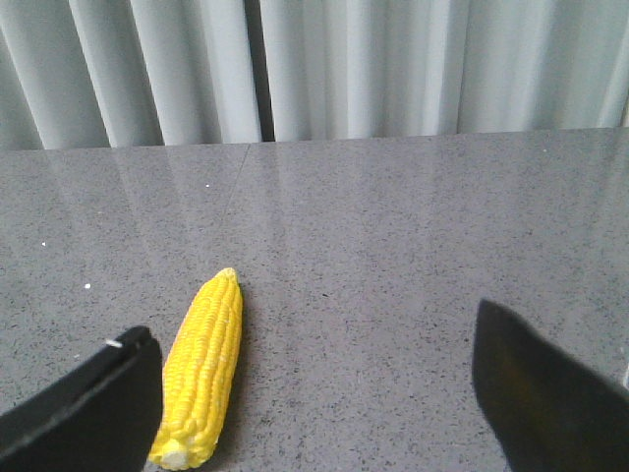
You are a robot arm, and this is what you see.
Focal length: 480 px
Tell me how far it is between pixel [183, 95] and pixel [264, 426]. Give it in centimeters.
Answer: Roughly 55.4cm.
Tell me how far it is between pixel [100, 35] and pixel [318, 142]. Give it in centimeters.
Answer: Roughly 34.2cm.
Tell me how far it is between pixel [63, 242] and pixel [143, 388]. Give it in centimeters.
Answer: Roughly 49.8cm.
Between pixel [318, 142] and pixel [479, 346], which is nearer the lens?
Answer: That's pixel [479, 346].
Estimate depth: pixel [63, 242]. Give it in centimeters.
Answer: The camera is 54.2cm from pixel [63, 242].
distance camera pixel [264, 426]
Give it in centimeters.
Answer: 33.2cm, roughly.
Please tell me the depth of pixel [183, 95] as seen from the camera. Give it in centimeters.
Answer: Looks like 74.2cm.
